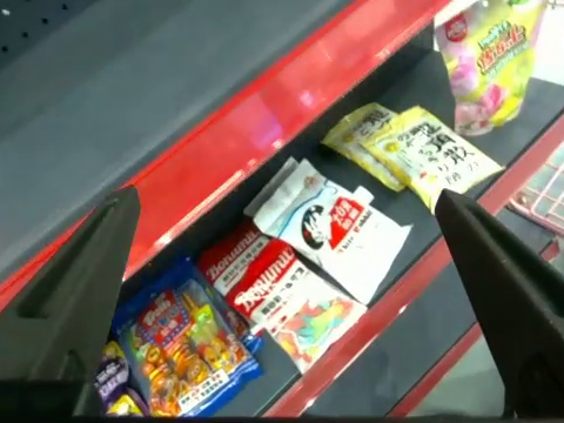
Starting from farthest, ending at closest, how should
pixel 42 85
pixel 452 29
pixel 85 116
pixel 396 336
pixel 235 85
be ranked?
pixel 396 336 > pixel 452 29 > pixel 42 85 > pixel 85 116 > pixel 235 85

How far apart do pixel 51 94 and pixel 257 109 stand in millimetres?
192

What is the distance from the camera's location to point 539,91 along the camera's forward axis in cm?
68.0

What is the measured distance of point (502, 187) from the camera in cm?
62.3

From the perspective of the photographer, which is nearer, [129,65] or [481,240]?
[481,240]

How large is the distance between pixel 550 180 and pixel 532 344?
3.932ft

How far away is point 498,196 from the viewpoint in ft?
2.05

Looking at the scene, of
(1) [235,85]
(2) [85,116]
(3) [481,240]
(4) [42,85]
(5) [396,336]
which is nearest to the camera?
(3) [481,240]

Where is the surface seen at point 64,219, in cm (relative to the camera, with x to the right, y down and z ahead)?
(-11.4, 0.4, 19.7)

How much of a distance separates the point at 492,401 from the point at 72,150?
0.97 m

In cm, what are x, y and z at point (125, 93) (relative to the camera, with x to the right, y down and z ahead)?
(-10.6, -7.9, 25.7)

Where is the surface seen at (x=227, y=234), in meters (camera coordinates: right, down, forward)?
(-0.096, 0.042, 0.674)

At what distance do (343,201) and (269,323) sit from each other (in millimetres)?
215

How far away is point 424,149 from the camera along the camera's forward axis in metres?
0.64

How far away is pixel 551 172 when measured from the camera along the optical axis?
43.13 inches

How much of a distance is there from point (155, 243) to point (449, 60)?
1.720 ft

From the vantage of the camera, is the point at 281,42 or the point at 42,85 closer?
the point at 281,42

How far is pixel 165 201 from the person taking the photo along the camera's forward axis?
207mm

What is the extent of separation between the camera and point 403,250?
0.58 meters

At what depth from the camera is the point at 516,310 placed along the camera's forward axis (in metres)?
0.09

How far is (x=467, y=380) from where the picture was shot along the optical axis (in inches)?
35.00

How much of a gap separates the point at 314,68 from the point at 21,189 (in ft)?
0.63

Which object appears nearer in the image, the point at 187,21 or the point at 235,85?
the point at 235,85
